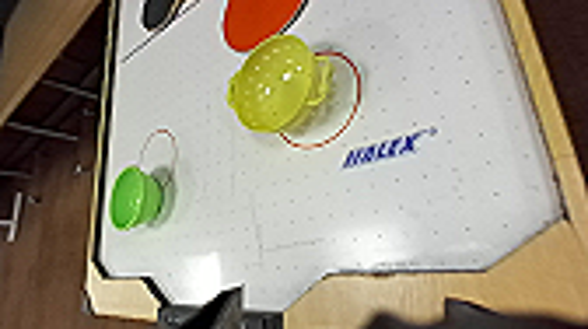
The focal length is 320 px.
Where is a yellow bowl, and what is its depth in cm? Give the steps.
Location: (274, 82)
Edges: (241, 122), (310, 53)
Size in pixels = sqrt((310 - 241)**2 + (122 - 53)**2) = 98 px
Physical size ~ 12.0 cm
Depth = focal length * physical size / size in pixels = 320 * 12.0 / 98 = 39.2 cm
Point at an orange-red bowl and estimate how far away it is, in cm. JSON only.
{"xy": [260, 19], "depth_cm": 47.2}
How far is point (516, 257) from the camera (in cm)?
22.8
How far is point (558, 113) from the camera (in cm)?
22.7
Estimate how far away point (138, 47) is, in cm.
73.6
